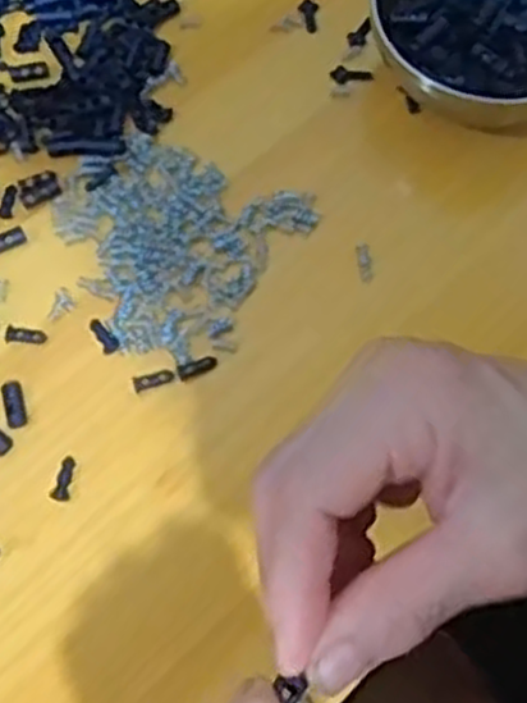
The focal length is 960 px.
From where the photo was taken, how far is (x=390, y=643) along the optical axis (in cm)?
25.2

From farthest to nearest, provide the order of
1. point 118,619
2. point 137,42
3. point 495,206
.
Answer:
point 137,42 → point 495,206 → point 118,619

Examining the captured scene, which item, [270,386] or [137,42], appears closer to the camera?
[270,386]

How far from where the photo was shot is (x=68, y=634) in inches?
15.60

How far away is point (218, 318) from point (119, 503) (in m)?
0.09

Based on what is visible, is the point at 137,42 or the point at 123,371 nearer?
the point at 123,371

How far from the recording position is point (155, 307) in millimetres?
433

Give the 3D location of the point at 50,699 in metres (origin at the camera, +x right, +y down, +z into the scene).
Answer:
(-0.077, 0.126, 0.388)

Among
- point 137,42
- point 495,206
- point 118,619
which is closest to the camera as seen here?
point 118,619

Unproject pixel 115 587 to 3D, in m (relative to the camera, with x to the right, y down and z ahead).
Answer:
(-0.056, 0.090, 0.400)

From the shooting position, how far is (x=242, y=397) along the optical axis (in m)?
0.42

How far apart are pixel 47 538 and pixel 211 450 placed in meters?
0.07

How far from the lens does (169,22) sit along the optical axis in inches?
19.06

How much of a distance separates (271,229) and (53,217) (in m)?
0.10

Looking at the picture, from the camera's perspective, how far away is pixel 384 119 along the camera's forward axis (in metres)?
0.46

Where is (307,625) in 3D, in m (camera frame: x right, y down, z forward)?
(0.012, 0.067, 0.252)

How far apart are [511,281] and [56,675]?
0.793ft

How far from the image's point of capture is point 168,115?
46.5 cm

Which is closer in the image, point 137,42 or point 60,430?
point 60,430

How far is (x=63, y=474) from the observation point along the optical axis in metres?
0.41

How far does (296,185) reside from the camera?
17.88 inches

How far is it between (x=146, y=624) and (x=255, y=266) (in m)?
0.15

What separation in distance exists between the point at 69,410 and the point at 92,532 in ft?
0.17
